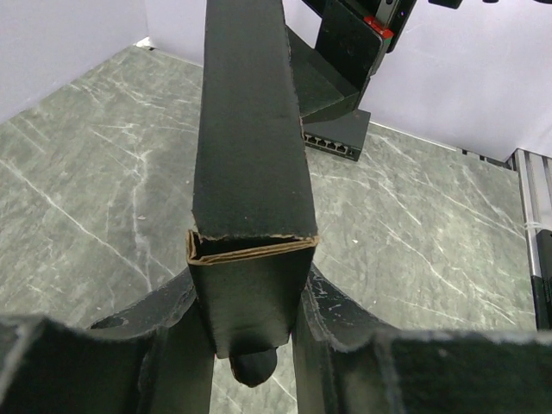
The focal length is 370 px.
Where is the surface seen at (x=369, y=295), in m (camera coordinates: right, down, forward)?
(0.100, 0.095, 0.399)

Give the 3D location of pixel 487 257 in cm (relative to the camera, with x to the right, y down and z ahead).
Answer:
(26.3, 6.3, 46.0)

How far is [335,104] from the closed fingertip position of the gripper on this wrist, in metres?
0.129

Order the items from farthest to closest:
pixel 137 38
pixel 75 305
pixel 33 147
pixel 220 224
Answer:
pixel 137 38 → pixel 33 147 → pixel 75 305 → pixel 220 224

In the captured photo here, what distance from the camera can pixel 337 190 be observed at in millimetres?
503

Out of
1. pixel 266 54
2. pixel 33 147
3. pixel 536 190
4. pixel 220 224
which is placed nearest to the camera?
pixel 220 224

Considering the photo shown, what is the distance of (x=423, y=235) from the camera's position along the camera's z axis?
0.470 metres

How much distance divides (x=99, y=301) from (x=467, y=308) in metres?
0.384

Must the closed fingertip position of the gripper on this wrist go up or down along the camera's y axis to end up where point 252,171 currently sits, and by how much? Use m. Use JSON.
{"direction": "up", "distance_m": 0.026}

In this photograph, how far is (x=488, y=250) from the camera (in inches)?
18.41

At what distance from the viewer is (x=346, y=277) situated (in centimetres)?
41.1

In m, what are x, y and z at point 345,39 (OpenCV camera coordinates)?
(0.044, -0.105, 0.234)

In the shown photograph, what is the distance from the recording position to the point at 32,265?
368 mm

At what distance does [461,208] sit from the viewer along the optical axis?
1.685 ft

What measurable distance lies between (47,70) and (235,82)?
579mm

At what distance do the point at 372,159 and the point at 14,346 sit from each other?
0.558m

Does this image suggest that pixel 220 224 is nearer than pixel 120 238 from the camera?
Yes

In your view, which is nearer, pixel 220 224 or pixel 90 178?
pixel 220 224

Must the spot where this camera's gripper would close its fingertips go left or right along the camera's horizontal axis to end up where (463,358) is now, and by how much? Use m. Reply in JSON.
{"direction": "right", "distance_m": 0.024}

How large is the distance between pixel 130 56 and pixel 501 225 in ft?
2.155

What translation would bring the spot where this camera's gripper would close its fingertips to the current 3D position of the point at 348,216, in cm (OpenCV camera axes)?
(9.9, -0.6, 32.4)

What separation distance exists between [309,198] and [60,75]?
628 mm

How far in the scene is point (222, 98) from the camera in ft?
0.308

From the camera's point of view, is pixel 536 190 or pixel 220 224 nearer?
pixel 220 224

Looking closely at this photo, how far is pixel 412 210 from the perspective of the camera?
496mm

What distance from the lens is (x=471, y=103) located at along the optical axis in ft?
1.984

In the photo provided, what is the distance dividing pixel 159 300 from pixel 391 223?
1.398ft
